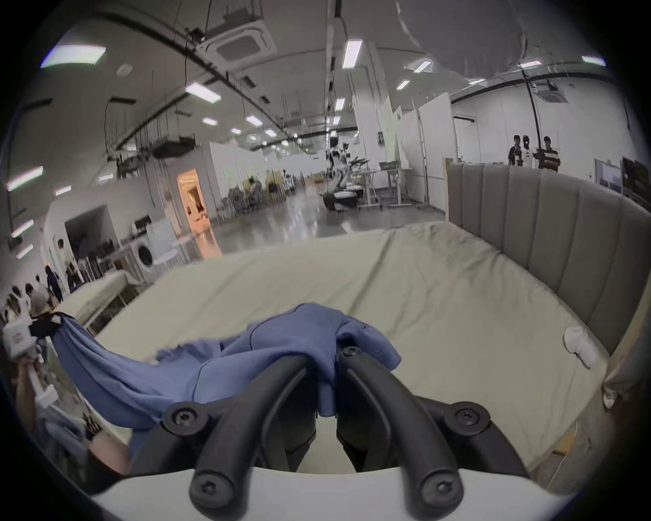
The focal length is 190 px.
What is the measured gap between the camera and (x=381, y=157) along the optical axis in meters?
5.307

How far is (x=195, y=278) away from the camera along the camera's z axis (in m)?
0.917

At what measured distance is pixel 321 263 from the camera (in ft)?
2.675

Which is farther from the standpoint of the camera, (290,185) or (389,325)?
(290,185)

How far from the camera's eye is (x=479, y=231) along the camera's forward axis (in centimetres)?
72.3

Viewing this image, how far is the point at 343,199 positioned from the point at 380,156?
2.771m

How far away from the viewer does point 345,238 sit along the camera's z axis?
1.043 m

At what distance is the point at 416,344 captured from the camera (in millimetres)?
368

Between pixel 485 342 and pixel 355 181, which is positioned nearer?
pixel 485 342

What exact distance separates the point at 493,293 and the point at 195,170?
8.792 metres

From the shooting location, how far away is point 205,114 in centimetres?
572.2

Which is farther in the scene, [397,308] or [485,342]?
[397,308]

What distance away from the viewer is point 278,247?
1.096 meters

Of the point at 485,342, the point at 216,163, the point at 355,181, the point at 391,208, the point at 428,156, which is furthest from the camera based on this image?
the point at 216,163

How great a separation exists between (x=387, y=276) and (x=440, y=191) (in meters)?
2.798

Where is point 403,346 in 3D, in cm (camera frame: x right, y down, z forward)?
(17.1, 18.6, 37.4)

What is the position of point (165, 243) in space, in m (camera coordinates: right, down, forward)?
(-2.420, -0.261, 2.263)

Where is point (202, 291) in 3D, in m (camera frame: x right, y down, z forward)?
(-0.558, 0.139, 0.756)

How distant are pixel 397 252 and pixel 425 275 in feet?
0.701

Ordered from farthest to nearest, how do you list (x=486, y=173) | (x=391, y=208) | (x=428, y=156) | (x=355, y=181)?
(x=355, y=181), (x=391, y=208), (x=428, y=156), (x=486, y=173)

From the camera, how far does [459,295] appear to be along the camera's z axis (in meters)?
0.461

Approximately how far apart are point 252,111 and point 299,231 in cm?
691.0

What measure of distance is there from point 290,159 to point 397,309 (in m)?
8.313
